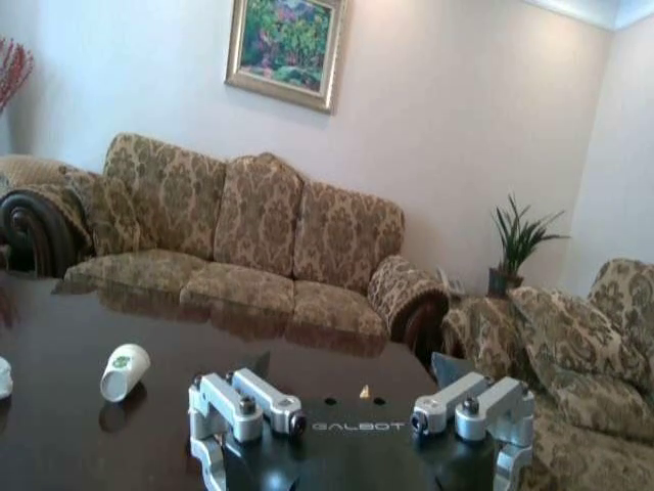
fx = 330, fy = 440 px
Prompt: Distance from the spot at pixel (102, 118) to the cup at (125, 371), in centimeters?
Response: About 231.1 centimeters.

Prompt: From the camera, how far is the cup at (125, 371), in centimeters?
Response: Somewhere near 74.2 centimeters.

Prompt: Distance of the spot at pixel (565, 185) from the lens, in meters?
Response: I'd say 2.933 meters.

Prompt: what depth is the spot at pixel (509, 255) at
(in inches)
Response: Maybe 105.6 inches.

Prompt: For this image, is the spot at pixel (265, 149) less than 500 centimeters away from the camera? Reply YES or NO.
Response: YES.

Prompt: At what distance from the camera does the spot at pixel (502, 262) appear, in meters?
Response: 2.751 meters from the camera.

